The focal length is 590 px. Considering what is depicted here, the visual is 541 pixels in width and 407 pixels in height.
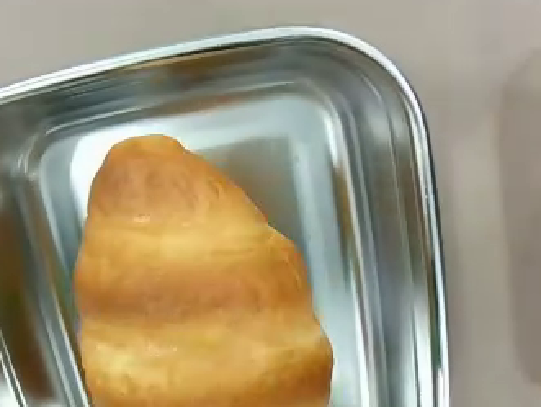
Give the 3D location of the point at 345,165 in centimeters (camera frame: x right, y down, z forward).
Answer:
(2.4, -1.2, 18.8)

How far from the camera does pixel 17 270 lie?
0.173 metres

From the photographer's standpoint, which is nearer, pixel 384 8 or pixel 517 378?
pixel 384 8

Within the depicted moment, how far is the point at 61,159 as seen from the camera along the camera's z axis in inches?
7.20

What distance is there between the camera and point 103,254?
10.4 cm

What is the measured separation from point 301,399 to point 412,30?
5.18 inches

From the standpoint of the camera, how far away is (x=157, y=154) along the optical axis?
11.0 cm

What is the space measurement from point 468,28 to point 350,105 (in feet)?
0.172

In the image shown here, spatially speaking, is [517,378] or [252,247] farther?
[517,378]

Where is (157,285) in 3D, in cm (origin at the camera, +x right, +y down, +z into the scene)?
(-1.9, 1.4, 10.0)

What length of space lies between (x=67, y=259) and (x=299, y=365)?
4.41 inches

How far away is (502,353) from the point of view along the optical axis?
8.28 inches

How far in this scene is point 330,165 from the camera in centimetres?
18.8

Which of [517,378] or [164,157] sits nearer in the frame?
[164,157]

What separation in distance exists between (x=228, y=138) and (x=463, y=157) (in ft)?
0.263

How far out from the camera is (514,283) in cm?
20.5

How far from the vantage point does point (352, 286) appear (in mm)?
197

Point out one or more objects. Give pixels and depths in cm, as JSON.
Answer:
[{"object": "golden-brown croissant", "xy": [198, 337], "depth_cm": 9.9}, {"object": "shiny rectangular steel container", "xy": [4, 275], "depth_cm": 16.5}]
